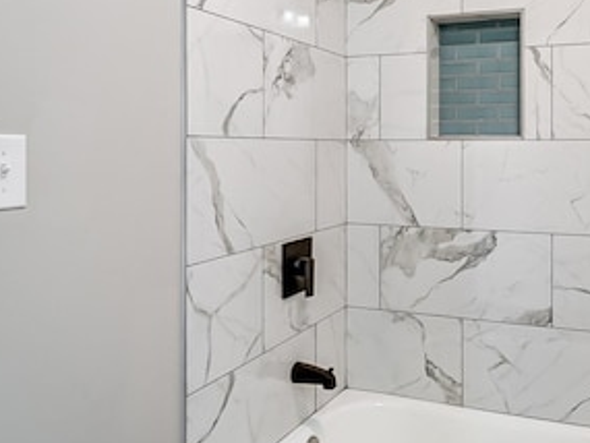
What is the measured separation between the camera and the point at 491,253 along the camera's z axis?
77.7 inches

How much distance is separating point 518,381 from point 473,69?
3.69 feet

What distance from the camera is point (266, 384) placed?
73.3 inches

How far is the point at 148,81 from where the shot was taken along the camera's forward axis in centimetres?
139

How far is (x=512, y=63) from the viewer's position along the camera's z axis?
192 cm

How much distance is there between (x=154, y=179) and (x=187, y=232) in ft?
0.56

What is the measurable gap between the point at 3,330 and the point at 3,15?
1.80 feet

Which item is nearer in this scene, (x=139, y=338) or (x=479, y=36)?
(x=139, y=338)

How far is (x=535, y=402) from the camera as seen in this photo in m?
1.95

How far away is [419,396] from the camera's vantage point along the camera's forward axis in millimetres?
2179

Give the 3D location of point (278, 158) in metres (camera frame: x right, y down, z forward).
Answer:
(-0.04, -0.20, 1.85)

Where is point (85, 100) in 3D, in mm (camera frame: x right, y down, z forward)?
(-402, -250, 1259)

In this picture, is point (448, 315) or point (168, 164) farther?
point (448, 315)

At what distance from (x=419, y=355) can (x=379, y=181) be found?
66 centimetres

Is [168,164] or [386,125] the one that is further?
[386,125]

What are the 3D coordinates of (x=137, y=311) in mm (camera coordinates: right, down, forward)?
(-329, 191, 1426)

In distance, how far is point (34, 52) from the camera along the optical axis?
3.80 ft

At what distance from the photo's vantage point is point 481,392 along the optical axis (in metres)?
2.05

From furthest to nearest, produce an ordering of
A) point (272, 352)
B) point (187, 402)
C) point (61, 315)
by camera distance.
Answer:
1. point (272, 352)
2. point (187, 402)
3. point (61, 315)

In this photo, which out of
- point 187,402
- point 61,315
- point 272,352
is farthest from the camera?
point 272,352

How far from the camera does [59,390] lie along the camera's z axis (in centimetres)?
128

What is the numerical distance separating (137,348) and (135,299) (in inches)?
4.4

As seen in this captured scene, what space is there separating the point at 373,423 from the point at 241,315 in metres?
0.79
